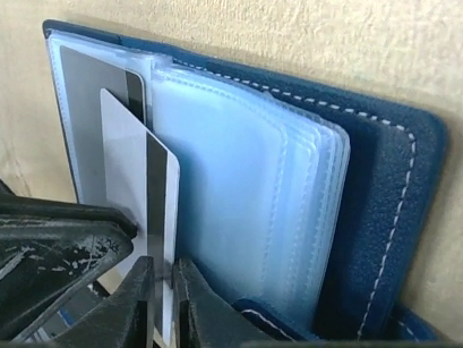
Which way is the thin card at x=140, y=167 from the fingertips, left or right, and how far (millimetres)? About 7 millimetres to the left.
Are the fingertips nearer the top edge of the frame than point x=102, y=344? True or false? True.
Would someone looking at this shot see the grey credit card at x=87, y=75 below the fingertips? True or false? False.
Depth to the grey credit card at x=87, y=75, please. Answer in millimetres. About 160 millimetres from the camera.
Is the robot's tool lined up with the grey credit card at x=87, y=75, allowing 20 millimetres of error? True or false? False.
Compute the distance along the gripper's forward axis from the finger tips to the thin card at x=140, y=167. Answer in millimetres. Estimated 21 millimetres.
